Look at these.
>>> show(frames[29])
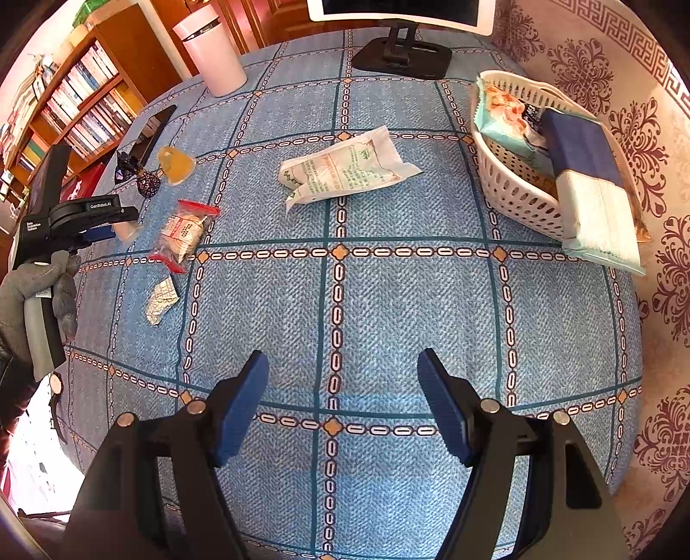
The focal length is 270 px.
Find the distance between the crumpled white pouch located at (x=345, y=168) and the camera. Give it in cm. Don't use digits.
twenty centimetres
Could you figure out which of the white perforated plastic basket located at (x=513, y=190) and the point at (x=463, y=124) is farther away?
the point at (x=463, y=124)
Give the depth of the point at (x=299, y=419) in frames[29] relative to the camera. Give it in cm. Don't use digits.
seventeen centimetres
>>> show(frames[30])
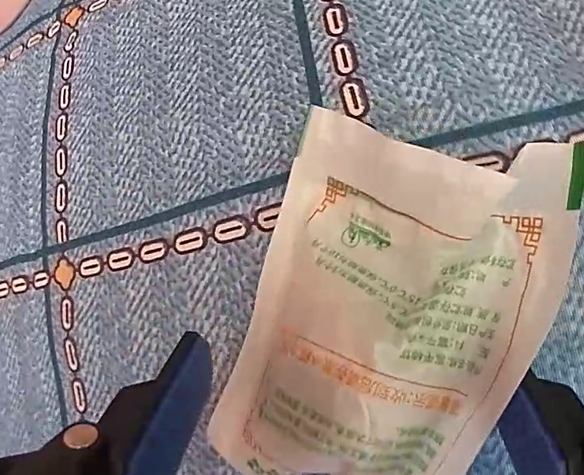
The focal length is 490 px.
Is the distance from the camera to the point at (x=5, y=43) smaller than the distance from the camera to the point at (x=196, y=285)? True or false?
false
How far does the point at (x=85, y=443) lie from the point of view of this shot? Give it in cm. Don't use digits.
eight centimetres
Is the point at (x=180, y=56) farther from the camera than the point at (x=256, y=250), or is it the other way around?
the point at (x=180, y=56)
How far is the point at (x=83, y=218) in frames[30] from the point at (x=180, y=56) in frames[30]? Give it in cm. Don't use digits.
seven centimetres
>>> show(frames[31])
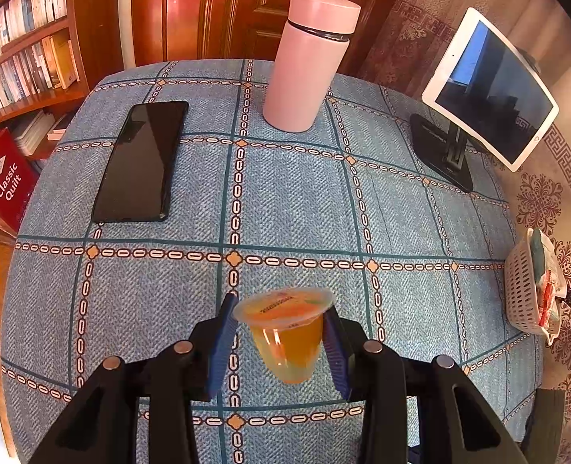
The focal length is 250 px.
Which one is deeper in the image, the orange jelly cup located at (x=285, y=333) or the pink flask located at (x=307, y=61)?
the pink flask
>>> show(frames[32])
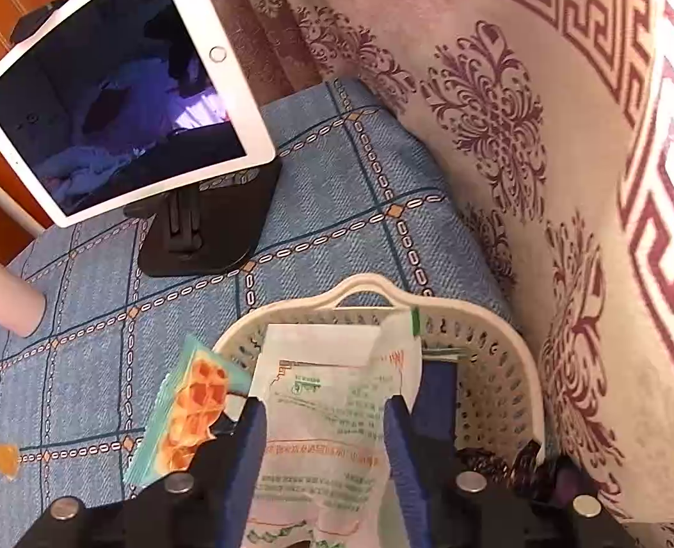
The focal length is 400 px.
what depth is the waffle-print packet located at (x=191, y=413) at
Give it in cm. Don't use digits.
sixteen centimetres
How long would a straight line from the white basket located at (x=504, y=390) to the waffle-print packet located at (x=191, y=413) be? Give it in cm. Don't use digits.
fifteen centimetres
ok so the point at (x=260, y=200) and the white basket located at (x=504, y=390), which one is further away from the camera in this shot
the point at (x=260, y=200)
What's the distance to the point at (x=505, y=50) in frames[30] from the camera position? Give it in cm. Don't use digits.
thirteen centimetres
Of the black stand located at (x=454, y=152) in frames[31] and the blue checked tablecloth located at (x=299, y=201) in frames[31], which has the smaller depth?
the blue checked tablecloth
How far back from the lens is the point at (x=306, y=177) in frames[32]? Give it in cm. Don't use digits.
thirty-five centimetres
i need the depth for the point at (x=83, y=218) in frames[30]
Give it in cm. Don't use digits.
eighteen centimetres
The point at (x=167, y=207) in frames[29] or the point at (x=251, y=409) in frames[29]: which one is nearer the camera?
the point at (x=251, y=409) in frames[29]
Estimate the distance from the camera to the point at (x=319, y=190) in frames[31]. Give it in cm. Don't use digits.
twenty-four centimetres
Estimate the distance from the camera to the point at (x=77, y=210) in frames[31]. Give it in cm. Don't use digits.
seventeen centimetres
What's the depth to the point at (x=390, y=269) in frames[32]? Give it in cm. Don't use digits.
twenty-seven centimetres
